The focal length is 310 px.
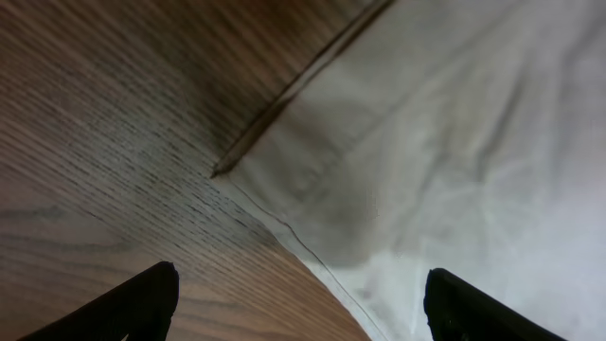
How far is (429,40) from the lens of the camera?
0.11 metres

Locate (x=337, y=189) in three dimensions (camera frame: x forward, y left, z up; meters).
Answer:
(0.135, -0.014, -0.008)

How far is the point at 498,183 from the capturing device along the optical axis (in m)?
0.14

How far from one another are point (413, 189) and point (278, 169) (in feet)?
0.20

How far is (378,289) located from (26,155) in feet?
0.56

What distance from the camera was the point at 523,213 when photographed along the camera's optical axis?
0.483 ft

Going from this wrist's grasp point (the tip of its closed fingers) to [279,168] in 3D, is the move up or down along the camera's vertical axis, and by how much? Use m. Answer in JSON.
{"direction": "up", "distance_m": 0.035}

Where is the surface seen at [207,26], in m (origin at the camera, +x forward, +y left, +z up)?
(0.103, 0.033, 0.049)

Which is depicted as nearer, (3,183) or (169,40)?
(169,40)

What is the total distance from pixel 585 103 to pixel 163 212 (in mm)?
182

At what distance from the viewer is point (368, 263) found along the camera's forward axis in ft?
0.52

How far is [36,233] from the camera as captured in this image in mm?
138

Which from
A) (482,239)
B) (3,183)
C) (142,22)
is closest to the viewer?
(142,22)

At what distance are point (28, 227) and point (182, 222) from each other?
68mm

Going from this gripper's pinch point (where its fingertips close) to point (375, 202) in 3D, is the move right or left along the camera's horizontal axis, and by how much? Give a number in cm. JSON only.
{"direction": "right", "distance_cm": 3.3}

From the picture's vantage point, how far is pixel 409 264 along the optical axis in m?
0.16

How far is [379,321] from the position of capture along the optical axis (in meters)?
0.18

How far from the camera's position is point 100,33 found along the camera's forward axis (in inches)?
4.01

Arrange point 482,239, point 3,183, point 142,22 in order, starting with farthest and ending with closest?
point 482,239, point 3,183, point 142,22

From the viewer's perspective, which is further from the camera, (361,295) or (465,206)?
(361,295)

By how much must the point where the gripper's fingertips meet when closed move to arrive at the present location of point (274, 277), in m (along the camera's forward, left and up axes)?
(0.063, 0.015, -0.020)

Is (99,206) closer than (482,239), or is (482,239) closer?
(99,206)

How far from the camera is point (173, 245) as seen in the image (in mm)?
145

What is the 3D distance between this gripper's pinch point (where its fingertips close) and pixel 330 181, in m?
0.05

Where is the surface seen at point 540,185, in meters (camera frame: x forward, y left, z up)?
(0.140, -0.108, -0.006)

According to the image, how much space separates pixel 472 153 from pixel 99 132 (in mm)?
151

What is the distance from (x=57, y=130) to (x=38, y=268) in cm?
7.8
